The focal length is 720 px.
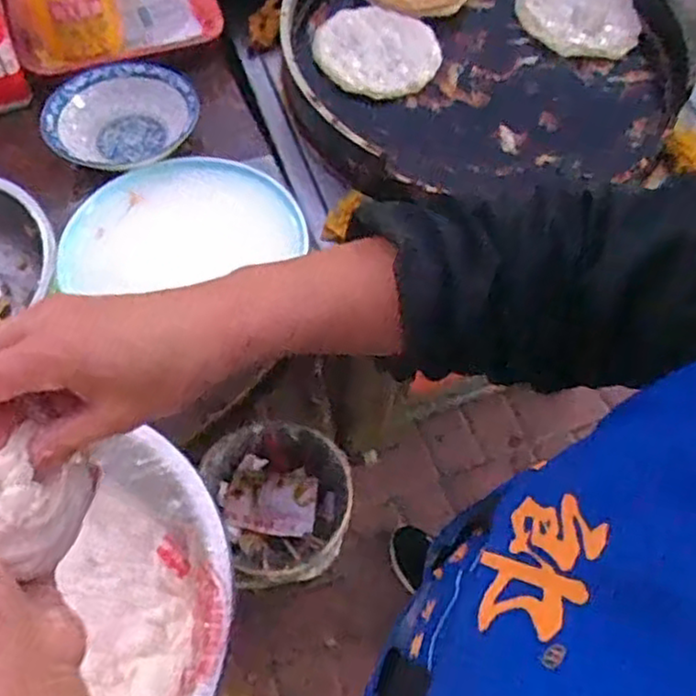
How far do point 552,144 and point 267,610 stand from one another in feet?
2.980

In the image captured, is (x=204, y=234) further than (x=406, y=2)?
No

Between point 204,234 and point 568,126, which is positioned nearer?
point 204,234

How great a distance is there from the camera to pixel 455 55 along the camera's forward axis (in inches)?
38.93

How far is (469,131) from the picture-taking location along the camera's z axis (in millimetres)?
933

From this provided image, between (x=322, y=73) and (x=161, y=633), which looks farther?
(x=322, y=73)

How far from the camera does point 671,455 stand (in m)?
0.268

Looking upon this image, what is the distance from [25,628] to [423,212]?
0.849 feet

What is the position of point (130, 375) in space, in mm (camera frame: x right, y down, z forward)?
(-97, 12, 331)

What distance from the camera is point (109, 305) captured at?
339 millimetres

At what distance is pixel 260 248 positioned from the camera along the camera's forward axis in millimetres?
861

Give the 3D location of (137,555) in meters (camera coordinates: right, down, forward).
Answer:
(-0.187, 0.184, 0.667)

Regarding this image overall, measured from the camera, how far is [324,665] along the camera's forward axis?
1.289 meters

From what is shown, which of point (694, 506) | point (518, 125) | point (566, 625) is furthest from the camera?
point (518, 125)

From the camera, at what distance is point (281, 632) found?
1.288 meters

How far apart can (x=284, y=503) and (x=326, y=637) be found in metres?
0.266

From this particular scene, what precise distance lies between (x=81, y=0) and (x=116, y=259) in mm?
338

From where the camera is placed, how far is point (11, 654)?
11.47 inches

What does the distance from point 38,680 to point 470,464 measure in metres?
1.267

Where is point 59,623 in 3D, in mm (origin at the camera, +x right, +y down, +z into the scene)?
(-123, 117, 323)

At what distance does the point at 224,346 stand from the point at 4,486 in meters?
0.115

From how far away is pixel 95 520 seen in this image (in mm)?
675

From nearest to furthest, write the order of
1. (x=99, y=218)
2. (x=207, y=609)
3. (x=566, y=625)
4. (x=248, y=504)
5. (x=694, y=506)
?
(x=694, y=506)
(x=566, y=625)
(x=207, y=609)
(x=99, y=218)
(x=248, y=504)
